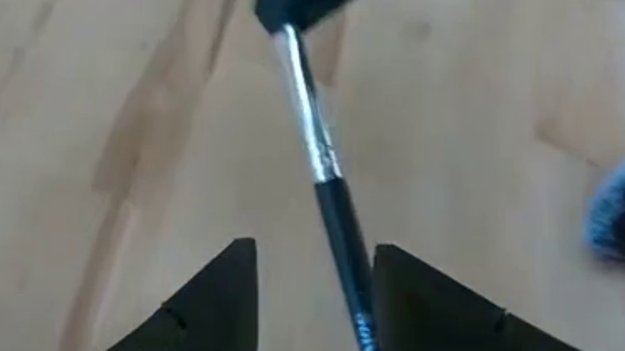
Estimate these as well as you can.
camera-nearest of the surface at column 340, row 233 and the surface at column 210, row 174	the surface at column 340, row 233
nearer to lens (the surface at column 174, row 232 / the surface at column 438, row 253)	the surface at column 174, row 232
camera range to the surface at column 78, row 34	16.5 cm
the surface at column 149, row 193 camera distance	15.4 cm
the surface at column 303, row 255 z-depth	16.5 cm
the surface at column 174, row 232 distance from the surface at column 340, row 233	5.8 cm
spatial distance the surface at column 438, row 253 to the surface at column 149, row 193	9.6 cm
